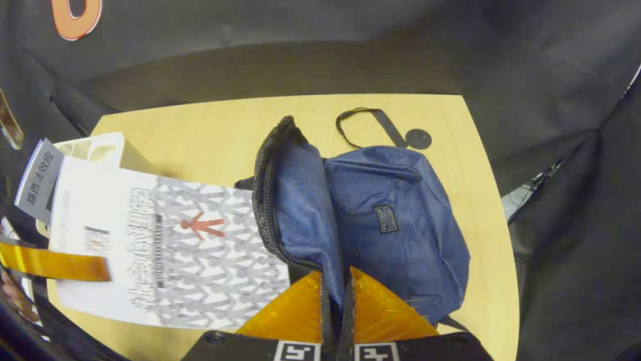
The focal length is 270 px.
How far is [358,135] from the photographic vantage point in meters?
0.563

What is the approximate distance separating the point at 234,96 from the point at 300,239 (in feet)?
2.017

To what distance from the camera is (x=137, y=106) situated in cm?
69.4

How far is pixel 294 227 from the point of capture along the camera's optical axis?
0.144 meters

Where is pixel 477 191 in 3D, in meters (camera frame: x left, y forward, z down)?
(-0.306, 0.471, 0.024)

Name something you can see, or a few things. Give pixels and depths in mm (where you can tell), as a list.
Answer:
- bookshelf [97,148]
- black strap [377,123]: 576 mm
- schoolbag [390,218]: 393 mm

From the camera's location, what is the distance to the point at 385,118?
0.580 m

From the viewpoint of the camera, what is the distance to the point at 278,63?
0.525 m

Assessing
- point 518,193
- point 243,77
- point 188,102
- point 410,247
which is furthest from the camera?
point 518,193

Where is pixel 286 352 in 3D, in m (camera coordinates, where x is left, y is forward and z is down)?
(0.011, 0.067, 0.060)

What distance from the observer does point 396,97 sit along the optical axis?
614 millimetres

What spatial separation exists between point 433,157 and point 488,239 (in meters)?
0.217

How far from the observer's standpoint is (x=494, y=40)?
0.383 metres

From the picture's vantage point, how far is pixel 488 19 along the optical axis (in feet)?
1.121

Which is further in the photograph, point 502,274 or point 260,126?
point 260,126

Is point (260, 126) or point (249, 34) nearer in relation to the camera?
point (249, 34)

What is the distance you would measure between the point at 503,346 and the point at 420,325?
0.453m

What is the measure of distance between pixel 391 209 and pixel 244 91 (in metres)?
0.482
